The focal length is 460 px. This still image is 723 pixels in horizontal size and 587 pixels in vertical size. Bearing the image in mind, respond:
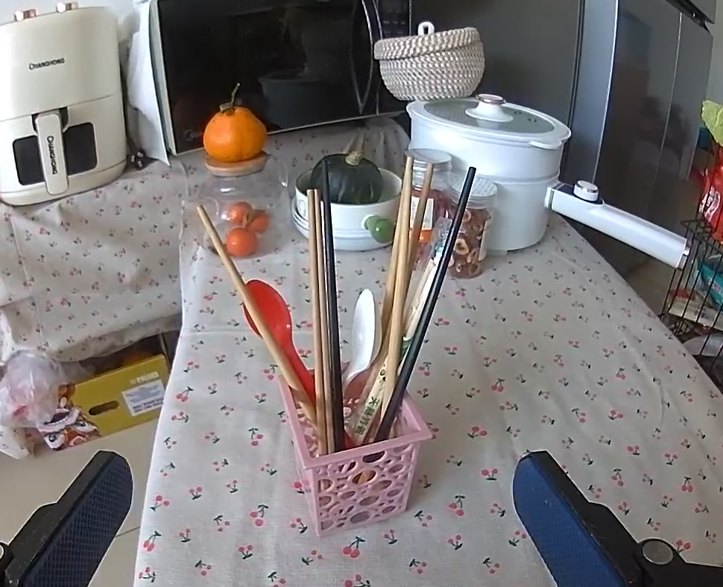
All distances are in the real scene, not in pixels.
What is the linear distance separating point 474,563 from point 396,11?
813 mm

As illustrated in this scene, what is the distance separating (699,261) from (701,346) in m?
0.13

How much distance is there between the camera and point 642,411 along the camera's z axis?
396 mm

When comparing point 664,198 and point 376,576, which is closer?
point 376,576

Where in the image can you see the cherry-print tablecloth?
(489,537)

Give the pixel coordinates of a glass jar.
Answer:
(242, 204)

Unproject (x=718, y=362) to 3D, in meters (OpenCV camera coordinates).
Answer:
(0.566, 0.094, 0.552)

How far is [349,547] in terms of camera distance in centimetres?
29.0

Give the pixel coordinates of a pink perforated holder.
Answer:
(358, 468)

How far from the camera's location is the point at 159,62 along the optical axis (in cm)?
53.5

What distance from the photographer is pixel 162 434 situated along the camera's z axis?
1.201 ft

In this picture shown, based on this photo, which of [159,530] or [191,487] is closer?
[159,530]

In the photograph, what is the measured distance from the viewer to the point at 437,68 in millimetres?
604

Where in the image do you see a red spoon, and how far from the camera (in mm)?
(269, 310), 287 mm

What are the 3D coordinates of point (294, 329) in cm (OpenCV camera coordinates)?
(-7.2, 3.9, 49.0)

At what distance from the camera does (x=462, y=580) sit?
267 mm

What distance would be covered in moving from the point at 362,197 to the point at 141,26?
1.409 feet

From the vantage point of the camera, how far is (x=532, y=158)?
0.54 meters

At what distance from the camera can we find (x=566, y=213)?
0.58 m

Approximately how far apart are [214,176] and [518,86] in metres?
0.62

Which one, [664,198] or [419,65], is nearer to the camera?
[419,65]

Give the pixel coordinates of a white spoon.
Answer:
[364,325]
